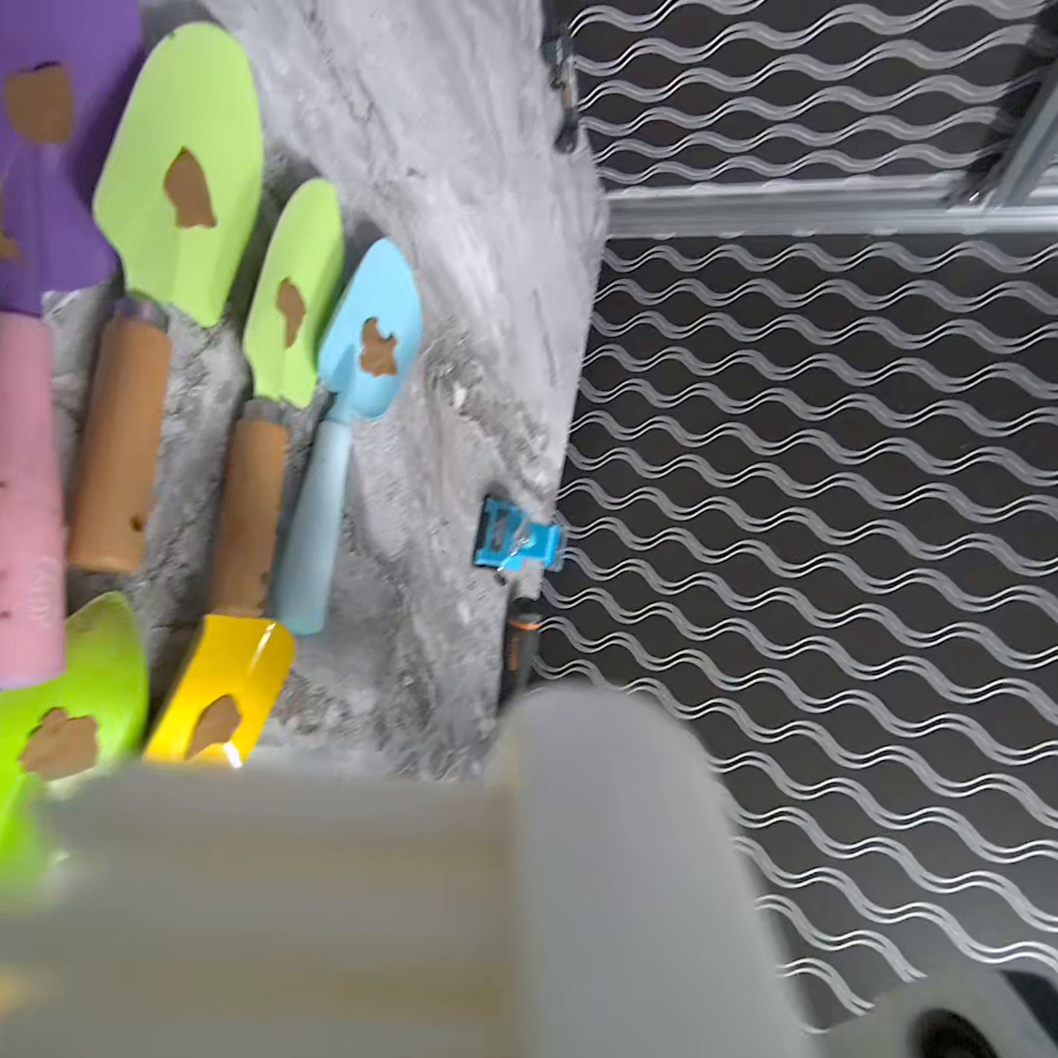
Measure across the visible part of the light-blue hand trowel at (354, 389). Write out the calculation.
Real span ~ 19.8 cm
Opposite edges: (276, 619), (401, 254)
Span in pixels = sqrt((401 - 276)**2 + (619 - 254)**2) = 386 px
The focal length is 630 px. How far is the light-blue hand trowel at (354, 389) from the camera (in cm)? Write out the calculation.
Distance from the camera = focal length * real span / span in pixels = 630 * 19.8 / 386 = 32.3 cm
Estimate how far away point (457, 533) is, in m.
0.51
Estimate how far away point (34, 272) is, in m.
0.19
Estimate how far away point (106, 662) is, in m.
0.23
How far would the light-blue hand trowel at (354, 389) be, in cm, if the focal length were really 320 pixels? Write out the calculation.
Distance from the camera = focal length * real span / span in pixels = 320 * 19.8 / 386 = 16.4 cm
